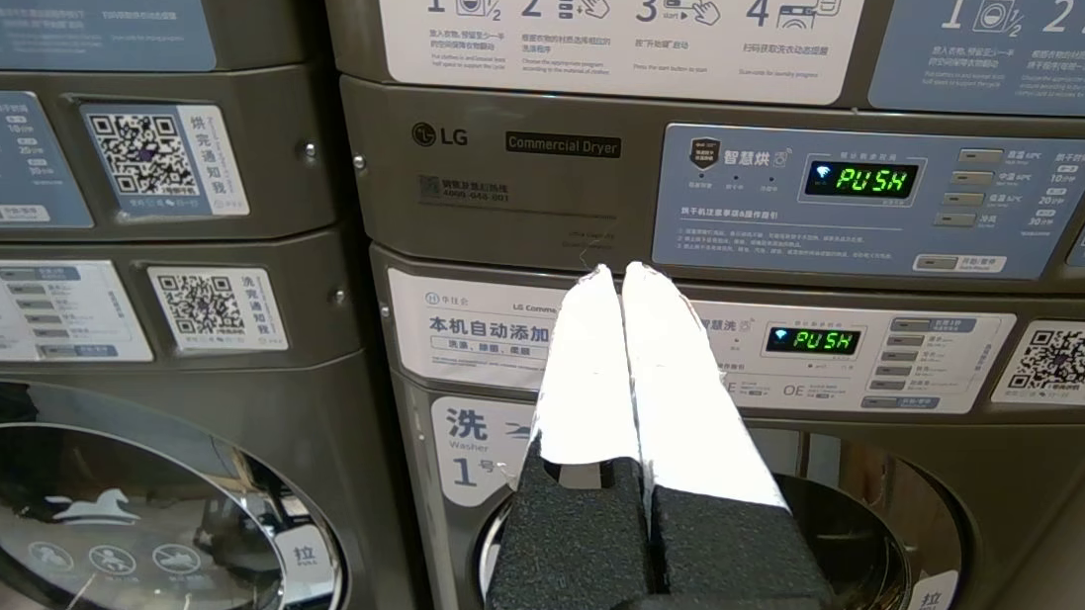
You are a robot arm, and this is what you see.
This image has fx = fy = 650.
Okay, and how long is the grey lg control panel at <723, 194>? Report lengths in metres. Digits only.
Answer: 0.283
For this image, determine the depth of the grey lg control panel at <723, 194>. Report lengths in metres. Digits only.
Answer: 0.430
